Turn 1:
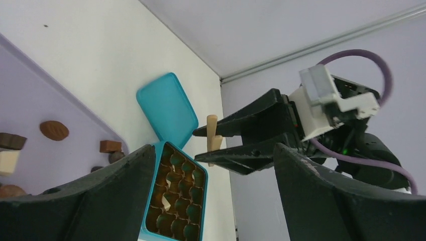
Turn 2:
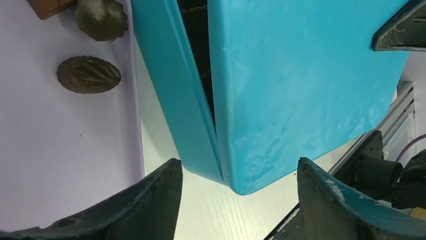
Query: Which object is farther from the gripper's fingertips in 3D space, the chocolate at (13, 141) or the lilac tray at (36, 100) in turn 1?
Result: The lilac tray
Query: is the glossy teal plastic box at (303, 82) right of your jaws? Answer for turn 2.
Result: Yes
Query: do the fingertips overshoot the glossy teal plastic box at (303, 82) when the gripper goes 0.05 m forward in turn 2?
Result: No
